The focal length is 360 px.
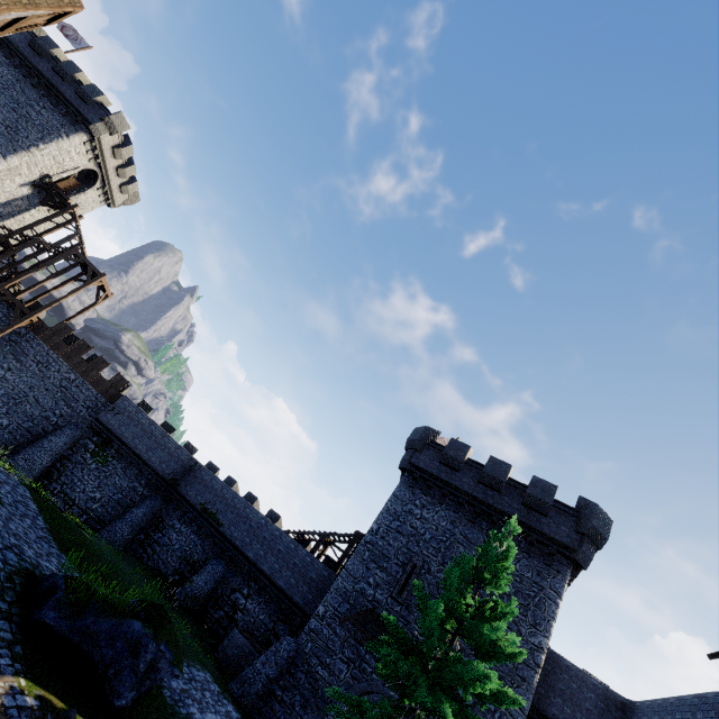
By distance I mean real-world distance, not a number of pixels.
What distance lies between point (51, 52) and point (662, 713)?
188ft

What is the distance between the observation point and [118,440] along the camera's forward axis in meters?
28.7

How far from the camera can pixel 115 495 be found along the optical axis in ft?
91.7

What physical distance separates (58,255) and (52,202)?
826cm

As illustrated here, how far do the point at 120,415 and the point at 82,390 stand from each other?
3547 mm

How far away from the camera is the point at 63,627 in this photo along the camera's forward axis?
30.1 ft

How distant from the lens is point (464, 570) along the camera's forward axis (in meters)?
11.3

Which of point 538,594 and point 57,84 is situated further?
point 57,84

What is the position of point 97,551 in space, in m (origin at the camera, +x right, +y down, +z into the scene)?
(-13.08, 9.55, 17.92)

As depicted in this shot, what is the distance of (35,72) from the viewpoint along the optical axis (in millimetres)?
30281

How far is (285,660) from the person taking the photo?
1720 centimetres

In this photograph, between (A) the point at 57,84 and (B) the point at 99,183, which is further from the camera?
(B) the point at 99,183

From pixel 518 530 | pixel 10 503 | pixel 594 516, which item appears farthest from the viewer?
pixel 594 516

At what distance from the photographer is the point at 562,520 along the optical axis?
63.0 ft

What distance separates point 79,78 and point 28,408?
94.5ft

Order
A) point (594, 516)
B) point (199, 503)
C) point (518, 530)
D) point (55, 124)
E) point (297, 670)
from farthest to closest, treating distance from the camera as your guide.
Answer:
point (55, 124), point (199, 503), point (594, 516), point (297, 670), point (518, 530)

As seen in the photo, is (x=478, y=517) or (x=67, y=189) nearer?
(x=478, y=517)

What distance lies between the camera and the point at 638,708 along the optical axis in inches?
595

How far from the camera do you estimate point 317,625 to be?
720 inches

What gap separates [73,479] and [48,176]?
1020 inches

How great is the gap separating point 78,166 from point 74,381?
2021 cm

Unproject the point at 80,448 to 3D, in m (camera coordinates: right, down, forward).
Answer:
(-21.62, 6.92, 27.84)

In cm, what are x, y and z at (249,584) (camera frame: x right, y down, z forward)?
(-716, 1473, 2352)
